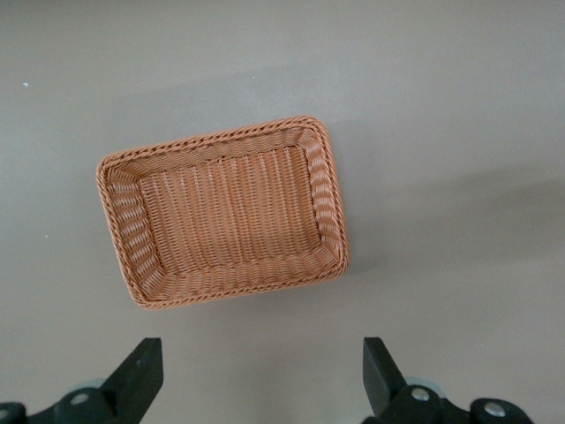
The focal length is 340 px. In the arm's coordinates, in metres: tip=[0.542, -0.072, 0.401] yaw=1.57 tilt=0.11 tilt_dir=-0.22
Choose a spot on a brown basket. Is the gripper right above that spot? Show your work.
Brown basket: at (222, 212)
Where the gripper would land: (284, 206)
Error right in the picture ≈ -0.103 m
Error up in the picture ≈ -0.008 m
Picture right, in the arm's axes = (cos(yaw), sin(yaw)) = (cos(1.57), sin(1.57)) = (0.001, 1.000)
Picture up, in the arm's axes = (-sin(yaw), cos(yaw)) = (-1.000, 0.001)
Move = error right × picture right + error up × picture up = -0.103 × (0.001, 1.000) + (-0.008) × (-1.000, 0.001) = (0.008, -0.103) m
New position = tip + move = (0.542, -0.072) + (0.008, -0.103) = (0.550, -0.175) m
Length of the move = √(0.008² + (-0.103)²) = 0.103 m
Lined up (within 0.02 m)? 0.103 ≥ 0.02, so no
